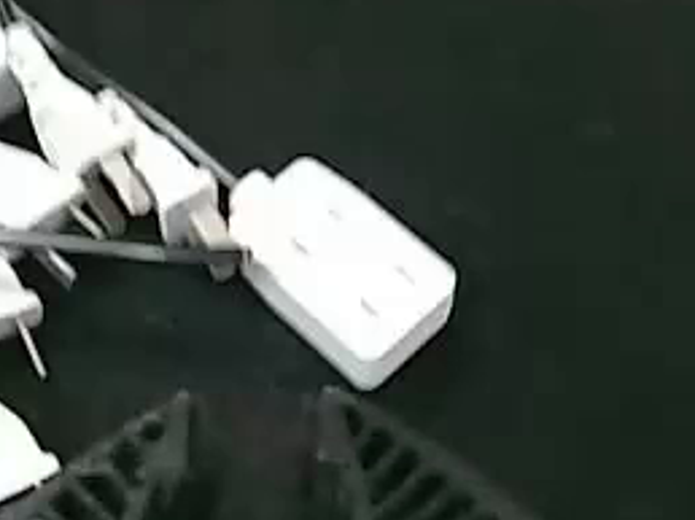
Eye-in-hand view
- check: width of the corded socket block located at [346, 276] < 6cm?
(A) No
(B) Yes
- B
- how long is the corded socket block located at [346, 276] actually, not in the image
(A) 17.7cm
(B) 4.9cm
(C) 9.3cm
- B
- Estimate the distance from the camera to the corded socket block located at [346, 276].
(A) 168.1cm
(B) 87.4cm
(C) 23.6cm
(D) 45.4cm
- C
